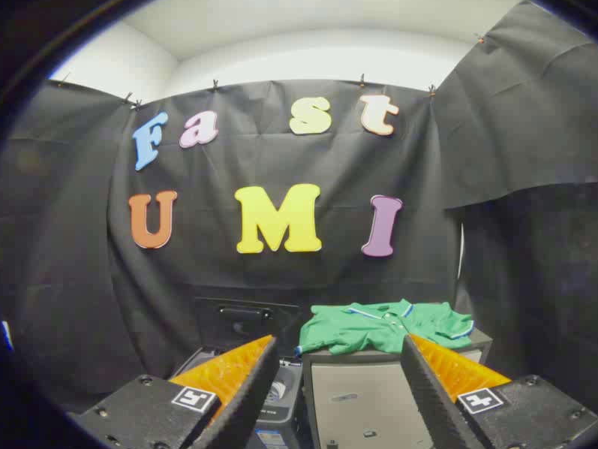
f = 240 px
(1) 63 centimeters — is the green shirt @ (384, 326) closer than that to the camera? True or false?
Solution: True.
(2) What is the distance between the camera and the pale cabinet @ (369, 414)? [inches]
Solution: ~14.0 inches.
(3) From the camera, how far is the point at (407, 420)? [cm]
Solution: ~33.6 centimeters.
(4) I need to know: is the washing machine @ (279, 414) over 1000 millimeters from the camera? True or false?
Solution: False.
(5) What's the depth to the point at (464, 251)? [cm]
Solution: ~82.4 centimeters.
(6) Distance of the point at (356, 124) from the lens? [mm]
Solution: ~961 millimeters.
